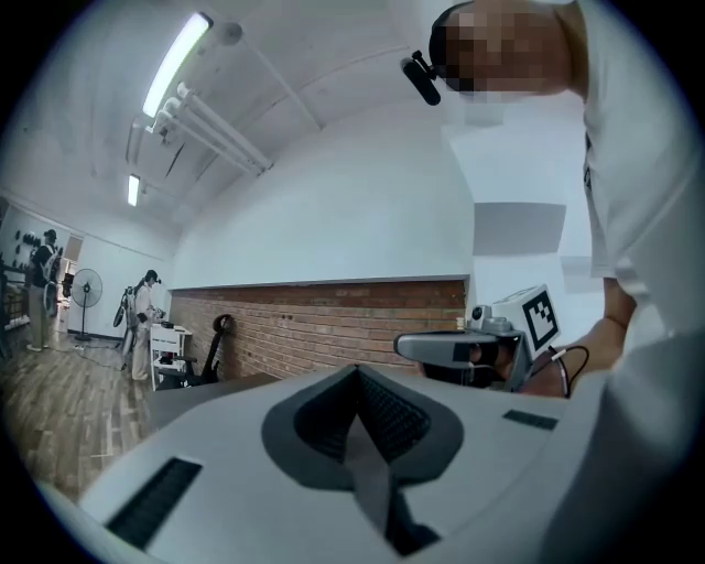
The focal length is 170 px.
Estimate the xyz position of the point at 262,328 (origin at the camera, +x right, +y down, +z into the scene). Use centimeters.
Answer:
(-74.3, 38.4, 122.1)

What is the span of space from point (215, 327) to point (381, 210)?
156.1 cm

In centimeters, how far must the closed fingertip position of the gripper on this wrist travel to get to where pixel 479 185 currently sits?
70.9

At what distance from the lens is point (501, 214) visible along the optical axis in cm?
46.0

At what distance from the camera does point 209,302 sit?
5.655 feet

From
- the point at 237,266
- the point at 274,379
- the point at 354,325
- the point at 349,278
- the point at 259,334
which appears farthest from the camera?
the point at 237,266

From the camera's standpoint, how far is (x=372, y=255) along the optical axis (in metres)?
0.82

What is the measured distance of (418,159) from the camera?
84.5 cm

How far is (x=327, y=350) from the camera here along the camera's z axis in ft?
3.17

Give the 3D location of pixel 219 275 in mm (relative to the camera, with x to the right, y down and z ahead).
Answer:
(-1399, -58, 1453)

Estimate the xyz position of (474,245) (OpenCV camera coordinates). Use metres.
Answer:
(0.472, -0.144, 0.567)

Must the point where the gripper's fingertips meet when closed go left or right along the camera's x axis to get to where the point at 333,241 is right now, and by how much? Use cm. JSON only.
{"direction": "left", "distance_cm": 13.1}

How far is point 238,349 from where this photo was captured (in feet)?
4.29

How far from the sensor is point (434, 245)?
715mm

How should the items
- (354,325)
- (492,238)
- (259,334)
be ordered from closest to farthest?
(492,238) < (354,325) < (259,334)

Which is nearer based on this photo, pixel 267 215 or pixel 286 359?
pixel 286 359

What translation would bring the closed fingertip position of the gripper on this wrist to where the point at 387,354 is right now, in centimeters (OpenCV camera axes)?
(16.5, 33.3, 72.3)

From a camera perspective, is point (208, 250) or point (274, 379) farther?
point (208, 250)

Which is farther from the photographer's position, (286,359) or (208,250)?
(208,250)

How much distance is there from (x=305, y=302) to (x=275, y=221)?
69.9 cm

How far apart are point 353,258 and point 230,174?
2.61 meters

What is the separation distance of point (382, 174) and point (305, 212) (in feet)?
1.89

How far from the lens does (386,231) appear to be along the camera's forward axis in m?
0.82

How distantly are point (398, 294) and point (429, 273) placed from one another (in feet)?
0.73

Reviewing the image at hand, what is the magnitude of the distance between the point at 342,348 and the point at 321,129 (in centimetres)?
203.9

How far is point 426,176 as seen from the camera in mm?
799

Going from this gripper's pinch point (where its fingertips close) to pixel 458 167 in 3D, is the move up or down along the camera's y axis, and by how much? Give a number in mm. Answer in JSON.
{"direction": "up", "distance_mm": 534}
